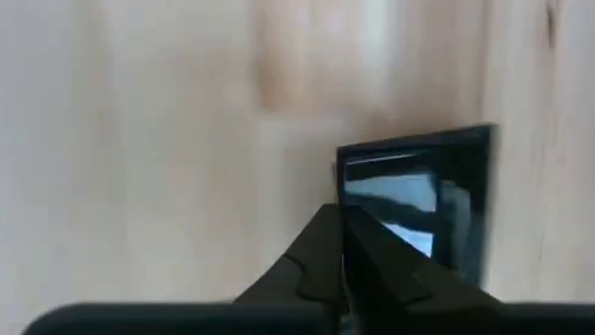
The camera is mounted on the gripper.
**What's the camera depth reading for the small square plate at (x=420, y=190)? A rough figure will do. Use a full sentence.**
From where the picture was taken, the small square plate at (x=420, y=190) is about 135 mm away.

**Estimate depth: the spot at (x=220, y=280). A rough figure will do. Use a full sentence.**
The distance between the camera and the spot at (x=220, y=280) comes out to 137 mm.

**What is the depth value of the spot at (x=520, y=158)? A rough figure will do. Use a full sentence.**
From where the picture was taken, the spot at (x=520, y=158) is about 141 mm away.

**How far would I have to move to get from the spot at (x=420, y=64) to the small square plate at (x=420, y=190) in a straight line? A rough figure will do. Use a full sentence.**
The 3D distance between the spot at (x=420, y=64) and the small square plate at (x=420, y=190) comes to 42 mm.

